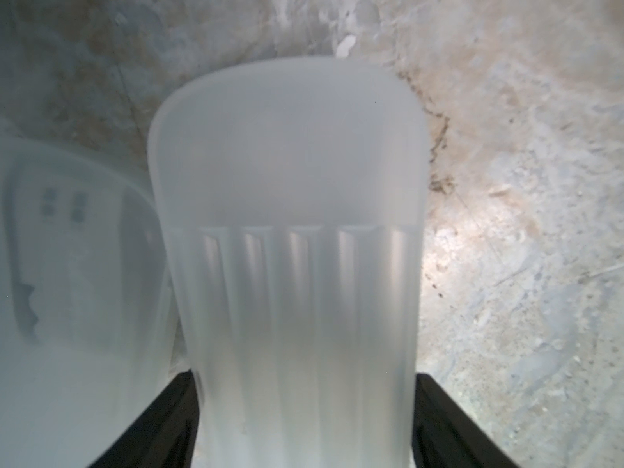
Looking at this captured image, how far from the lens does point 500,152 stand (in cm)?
9.0

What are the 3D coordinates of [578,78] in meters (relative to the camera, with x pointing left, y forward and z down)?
(-0.082, 0.084, -0.045)

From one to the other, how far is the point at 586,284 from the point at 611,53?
7.2cm

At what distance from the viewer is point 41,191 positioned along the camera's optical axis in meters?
0.090

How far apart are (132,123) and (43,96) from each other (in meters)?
0.031

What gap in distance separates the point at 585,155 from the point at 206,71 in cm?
12.7

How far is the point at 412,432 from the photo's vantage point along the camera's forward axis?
0.090m

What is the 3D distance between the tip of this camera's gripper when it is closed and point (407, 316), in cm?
4.7

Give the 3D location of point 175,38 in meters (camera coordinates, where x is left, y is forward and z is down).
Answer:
(0.043, 0.082, -0.058)

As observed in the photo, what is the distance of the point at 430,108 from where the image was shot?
0.287 ft

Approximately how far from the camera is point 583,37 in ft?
0.266

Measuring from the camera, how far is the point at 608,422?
0.372 feet

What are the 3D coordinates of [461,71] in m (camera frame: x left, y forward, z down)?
(-0.048, 0.085, -0.048)

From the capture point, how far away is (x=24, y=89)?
0.085 metres

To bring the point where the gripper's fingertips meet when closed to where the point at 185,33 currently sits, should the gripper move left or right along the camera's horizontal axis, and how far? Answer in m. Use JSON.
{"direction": "left", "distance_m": 0.037}

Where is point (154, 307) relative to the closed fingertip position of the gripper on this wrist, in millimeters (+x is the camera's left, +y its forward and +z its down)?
(61, 9, -23)

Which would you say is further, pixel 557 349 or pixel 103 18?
pixel 557 349

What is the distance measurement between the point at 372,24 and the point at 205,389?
5.63 inches

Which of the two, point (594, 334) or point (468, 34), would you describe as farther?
point (594, 334)

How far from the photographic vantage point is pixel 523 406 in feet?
0.377

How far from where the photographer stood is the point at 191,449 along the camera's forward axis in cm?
8.5

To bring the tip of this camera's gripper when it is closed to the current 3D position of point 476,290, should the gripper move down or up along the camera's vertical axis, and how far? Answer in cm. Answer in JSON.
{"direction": "up", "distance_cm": 3.0}

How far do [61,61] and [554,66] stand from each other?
0.157m

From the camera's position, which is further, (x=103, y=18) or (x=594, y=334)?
(x=594, y=334)
